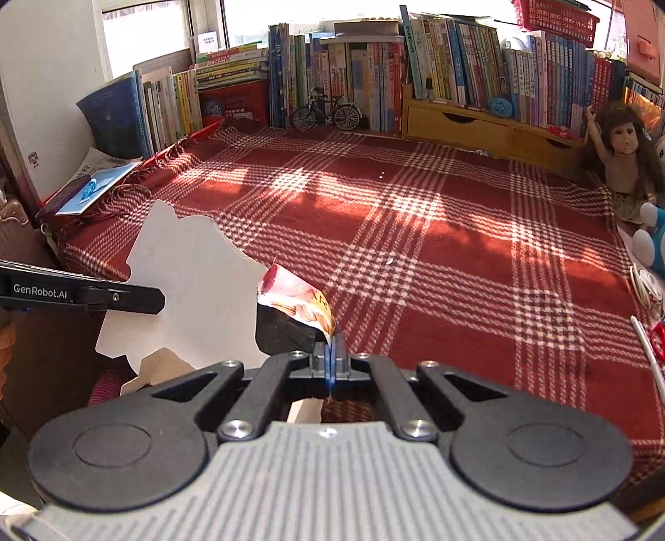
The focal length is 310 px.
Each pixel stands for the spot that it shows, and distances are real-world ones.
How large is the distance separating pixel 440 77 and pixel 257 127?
0.488 m

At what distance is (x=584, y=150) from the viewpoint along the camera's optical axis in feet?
1.559

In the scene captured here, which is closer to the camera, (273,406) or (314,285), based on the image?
(273,406)

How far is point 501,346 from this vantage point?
0.254 m

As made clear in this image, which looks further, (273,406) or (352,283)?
(352,283)

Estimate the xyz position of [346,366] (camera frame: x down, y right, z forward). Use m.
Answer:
(0.034, 0.005, 0.100)

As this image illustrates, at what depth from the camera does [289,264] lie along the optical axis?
14.11 inches

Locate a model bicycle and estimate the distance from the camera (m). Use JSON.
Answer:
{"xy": [326, 112], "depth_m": 0.737}

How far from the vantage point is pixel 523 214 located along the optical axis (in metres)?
0.414

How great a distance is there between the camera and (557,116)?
50.1 cm

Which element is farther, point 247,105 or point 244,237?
point 247,105

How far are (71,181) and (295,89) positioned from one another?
63.0 cm

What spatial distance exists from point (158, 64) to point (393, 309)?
104.7 centimetres

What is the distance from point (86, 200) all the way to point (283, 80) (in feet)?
1.818

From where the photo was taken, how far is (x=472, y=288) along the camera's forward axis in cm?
31.2

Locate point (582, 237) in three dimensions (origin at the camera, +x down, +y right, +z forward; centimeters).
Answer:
(-4.4, 39.6, 36.5)

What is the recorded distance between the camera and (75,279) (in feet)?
0.552

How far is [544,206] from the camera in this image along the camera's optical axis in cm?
42.9
